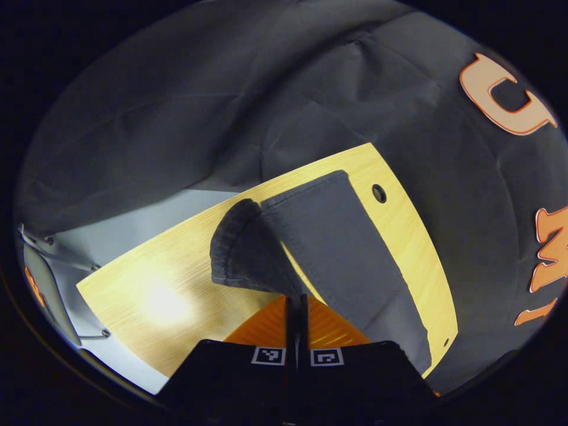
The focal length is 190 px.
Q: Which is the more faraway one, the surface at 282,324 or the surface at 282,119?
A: the surface at 282,119
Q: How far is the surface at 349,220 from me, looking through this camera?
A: roughly 0.358 meters
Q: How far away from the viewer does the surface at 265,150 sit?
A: roughly 0.856 meters
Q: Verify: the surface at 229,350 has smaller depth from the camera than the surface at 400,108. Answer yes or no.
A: yes
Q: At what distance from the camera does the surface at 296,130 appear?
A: roughly 0.723 meters
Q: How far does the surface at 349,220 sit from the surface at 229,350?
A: roughly 0.339 meters
